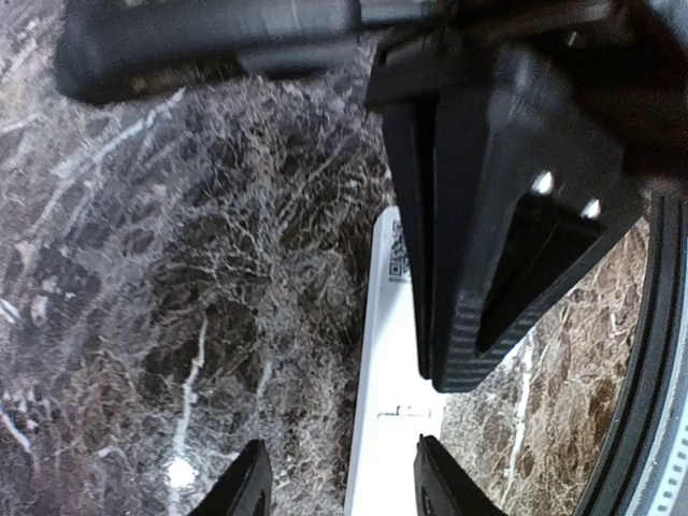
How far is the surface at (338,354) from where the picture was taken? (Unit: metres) approximately 0.168 metres
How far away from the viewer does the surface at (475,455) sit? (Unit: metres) approximately 0.162 metres
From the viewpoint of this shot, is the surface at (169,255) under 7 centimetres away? no
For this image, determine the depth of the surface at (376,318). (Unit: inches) approximately 6.0 inches
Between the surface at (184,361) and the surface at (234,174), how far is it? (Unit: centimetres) approximately 9.7 centimetres
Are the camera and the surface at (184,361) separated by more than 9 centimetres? yes
